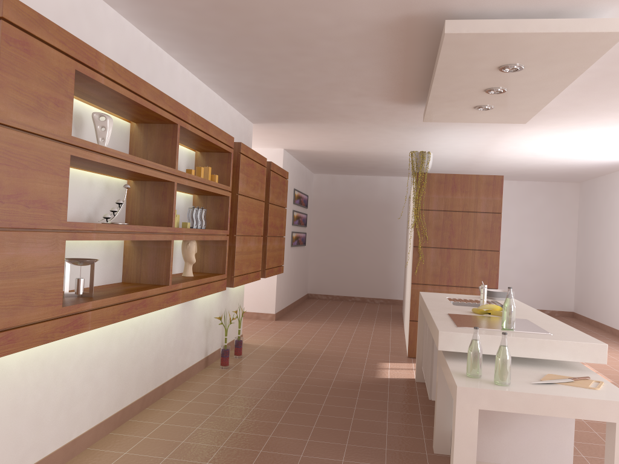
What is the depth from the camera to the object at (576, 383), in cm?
249.1
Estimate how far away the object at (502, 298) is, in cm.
463.9
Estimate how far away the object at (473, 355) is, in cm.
249.9
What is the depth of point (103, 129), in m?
2.57
